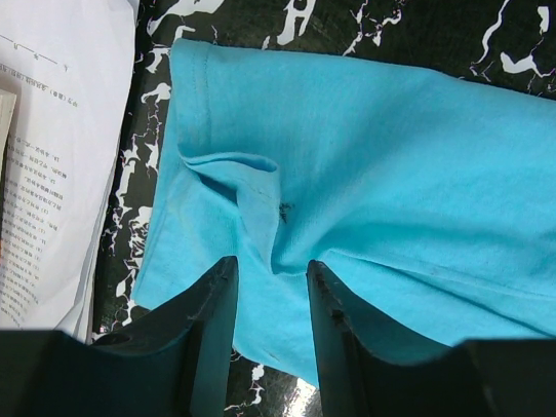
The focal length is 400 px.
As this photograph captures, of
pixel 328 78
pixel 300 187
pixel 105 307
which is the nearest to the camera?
pixel 328 78

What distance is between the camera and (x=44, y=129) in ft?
0.827

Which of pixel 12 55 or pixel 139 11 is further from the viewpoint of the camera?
pixel 12 55

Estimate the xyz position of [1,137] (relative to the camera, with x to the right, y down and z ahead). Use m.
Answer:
(-0.169, -0.044, 0.244)

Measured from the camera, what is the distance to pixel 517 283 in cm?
21.1

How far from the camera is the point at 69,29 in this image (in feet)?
0.733

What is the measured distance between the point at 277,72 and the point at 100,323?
0.754ft

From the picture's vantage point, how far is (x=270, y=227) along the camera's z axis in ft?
0.685

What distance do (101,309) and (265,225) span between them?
0.168m

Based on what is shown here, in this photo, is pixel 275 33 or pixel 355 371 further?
pixel 275 33

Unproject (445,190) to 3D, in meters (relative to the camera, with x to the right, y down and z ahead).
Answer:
(0.088, -0.009, 0.211)

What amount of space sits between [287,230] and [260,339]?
0.089 metres

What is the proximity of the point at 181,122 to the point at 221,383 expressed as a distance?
152 mm

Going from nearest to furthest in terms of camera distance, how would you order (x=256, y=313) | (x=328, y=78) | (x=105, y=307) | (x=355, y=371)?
(x=355, y=371), (x=328, y=78), (x=256, y=313), (x=105, y=307)

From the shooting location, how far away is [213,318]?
0.098 m

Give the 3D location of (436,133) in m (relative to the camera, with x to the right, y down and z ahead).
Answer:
(0.078, -0.037, 0.197)

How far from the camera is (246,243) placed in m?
0.235

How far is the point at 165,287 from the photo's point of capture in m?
0.266

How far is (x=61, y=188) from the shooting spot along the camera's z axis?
0.263 m

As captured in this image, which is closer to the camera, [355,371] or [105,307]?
[355,371]

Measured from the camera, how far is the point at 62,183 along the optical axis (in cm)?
26.2

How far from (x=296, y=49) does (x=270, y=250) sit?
10.6cm

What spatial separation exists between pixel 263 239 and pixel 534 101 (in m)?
0.147
